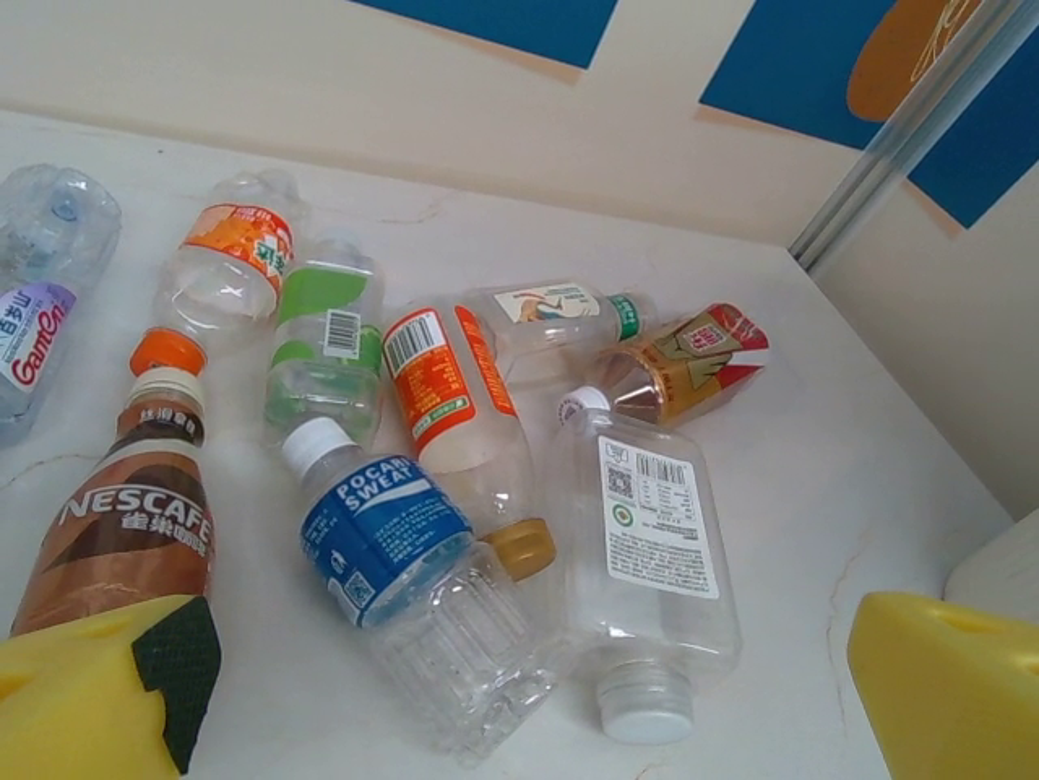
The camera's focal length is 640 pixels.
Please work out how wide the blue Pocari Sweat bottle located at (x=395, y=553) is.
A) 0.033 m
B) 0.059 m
B

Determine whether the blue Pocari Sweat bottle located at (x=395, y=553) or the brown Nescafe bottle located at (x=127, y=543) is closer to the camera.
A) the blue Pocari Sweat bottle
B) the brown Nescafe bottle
B

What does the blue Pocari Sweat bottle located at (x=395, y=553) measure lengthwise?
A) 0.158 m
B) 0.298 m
A

